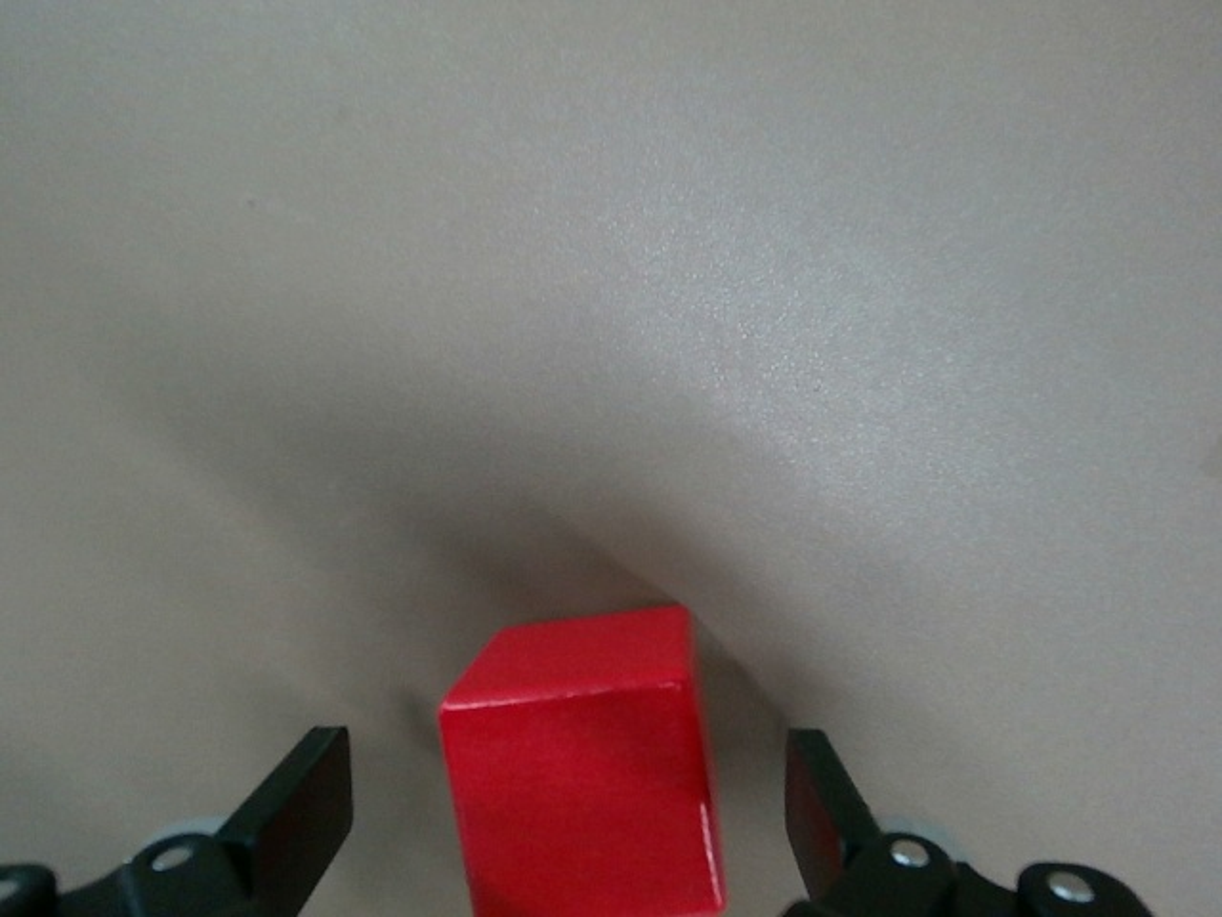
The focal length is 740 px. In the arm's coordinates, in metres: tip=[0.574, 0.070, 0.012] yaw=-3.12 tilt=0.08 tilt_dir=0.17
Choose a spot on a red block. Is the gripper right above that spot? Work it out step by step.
Red block: pixel (569, 721)
Going straight down, the gripper lands at: (570, 746)
Error right in the picture ≈ 0.004 m
Error up in the picture ≈ 0.017 m
Picture right, in the arm's axes = (cos(yaw), sin(yaw)) = (cos(-3.12), sin(-3.12)) = (-1.000, -0.022)
Picture up, in the arm's axes = (-sin(yaw), cos(yaw)) = (0.022, -1.000)
Move = error right × picture right + error up × picture up = 0.004 × (-1.000, -0.022) + 0.017 × (0.022, -1.000) = (-0.004, -0.017) m
Goal = tip + move = (0.574, 0.070) + (-0.004, -0.017) = (0.570, 0.053) m
Distance to move = √((-0.004)² + (-0.017)²) = 0.017 m
Lined up (within 0.02 m)? 0.017 < 0.02, so yes
